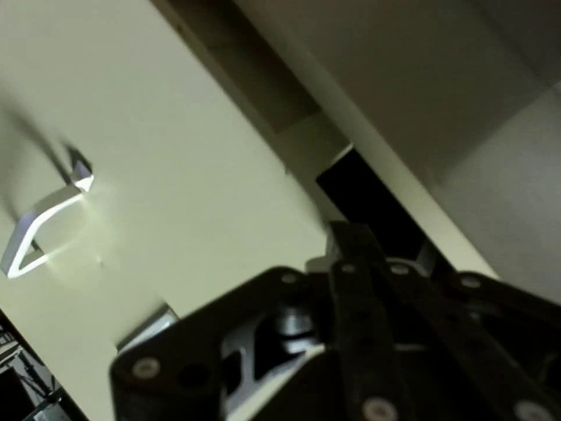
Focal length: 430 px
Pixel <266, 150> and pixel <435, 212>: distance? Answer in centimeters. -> 9.0 cm
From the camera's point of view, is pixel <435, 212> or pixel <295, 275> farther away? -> Pixel <435, 212>
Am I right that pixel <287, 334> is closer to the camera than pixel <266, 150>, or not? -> Yep
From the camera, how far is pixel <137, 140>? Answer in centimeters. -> 21.9 cm
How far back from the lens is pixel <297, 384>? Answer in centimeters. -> 8.6 cm
